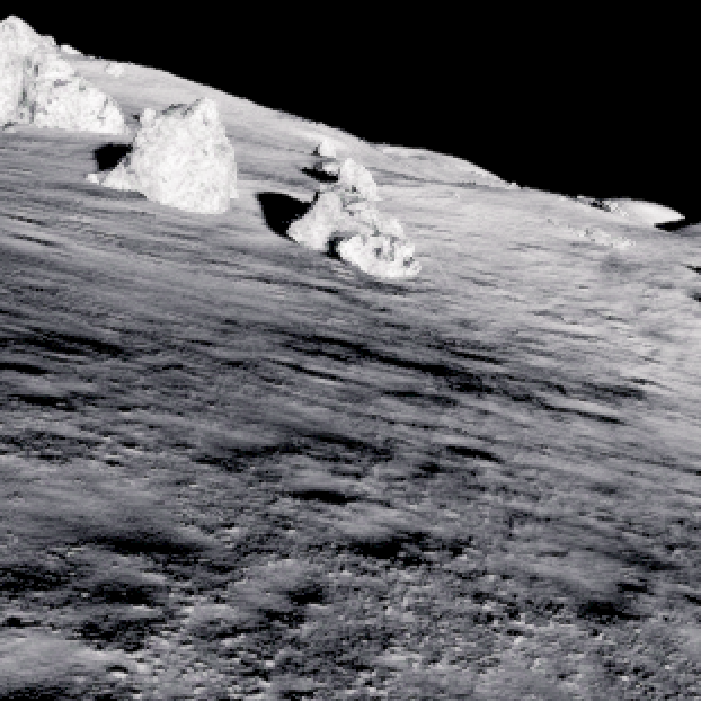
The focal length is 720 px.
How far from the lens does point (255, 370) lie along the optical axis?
12273 millimetres

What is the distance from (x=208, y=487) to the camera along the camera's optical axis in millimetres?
7423

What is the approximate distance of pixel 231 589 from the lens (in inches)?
228

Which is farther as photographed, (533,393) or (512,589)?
(533,393)

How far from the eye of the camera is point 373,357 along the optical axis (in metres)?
15.8

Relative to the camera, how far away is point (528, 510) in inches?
368

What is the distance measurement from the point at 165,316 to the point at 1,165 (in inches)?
770

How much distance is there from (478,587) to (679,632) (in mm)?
2026

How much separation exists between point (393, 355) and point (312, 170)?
35.2 meters

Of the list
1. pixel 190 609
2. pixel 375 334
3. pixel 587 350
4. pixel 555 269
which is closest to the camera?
pixel 190 609

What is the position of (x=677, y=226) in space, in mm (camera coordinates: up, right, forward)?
(13894, 36270, 76482)

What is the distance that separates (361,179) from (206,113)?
48.7ft

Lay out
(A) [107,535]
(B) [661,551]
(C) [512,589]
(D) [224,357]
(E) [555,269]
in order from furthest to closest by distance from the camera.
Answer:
(E) [555,269] → (D) [224,357] → (B) [661,551] → (C) [512,589] → (A) [107,535]

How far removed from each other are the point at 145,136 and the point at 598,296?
73.0 ft

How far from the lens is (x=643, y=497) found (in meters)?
11.3

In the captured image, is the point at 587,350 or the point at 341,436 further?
the point at 587,350

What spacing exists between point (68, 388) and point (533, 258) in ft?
106

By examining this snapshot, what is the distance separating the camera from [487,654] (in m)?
5.93

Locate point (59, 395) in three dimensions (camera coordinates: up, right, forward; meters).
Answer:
(-0.44, -3.30, 8.70)

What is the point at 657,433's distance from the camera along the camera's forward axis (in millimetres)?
16318

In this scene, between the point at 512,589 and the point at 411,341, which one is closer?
the point at 512,589

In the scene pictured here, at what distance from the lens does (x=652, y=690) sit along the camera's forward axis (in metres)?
6.07

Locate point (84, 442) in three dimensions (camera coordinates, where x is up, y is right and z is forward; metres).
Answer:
(-0.85, -2.62, 7.62)
